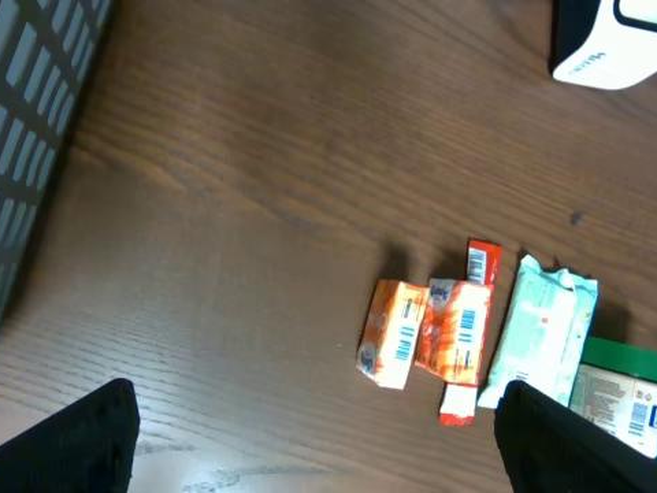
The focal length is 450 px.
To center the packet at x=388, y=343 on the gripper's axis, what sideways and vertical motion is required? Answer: 5.2 cm right, then 12.5 cm down.
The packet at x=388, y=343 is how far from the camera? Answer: Approximately 31.2 cm.
